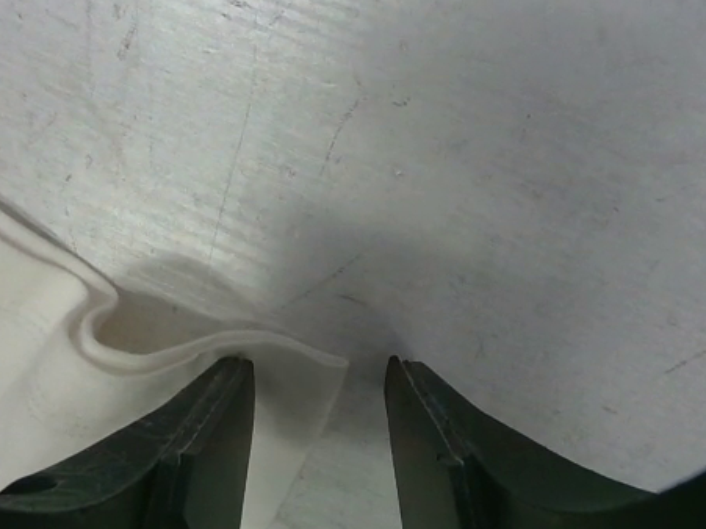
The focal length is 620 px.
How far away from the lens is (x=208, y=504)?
3.57 inches

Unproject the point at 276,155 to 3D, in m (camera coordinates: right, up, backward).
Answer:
(-0.017, 0.024, -0.136)

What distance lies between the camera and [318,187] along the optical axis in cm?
13.8

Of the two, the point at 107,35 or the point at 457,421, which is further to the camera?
the point at 107,35

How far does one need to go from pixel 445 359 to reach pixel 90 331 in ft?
0.290

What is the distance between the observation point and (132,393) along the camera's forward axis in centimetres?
15.5

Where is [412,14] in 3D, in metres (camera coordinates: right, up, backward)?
(0.012, 0.050, -0.126)

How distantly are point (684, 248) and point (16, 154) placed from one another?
5.99 inches

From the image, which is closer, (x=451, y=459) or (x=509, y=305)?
(x=451, y=459)

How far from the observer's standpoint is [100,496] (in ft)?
0.207

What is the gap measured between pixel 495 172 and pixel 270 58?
0.053 meters

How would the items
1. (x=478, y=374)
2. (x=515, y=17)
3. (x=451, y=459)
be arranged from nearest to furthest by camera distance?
(x=451, y=459)
(x=515, y=17)
(x=478, y=374)

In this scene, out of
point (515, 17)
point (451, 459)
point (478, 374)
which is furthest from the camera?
point (478, 374)

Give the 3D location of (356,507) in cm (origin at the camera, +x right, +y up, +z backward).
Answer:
(0.1, -6.6, -16.4)

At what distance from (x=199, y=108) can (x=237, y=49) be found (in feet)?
0.050

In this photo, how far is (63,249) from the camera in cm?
14.7

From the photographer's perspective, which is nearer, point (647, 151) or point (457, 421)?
point (457, 421)

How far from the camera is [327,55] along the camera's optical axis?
129mm

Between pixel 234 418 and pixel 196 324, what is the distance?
0.041 metres

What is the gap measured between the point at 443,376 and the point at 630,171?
62mm

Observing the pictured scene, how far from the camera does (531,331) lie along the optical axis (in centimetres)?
14.5

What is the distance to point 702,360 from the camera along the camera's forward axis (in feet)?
0.473

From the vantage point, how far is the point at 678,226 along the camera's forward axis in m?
0.135
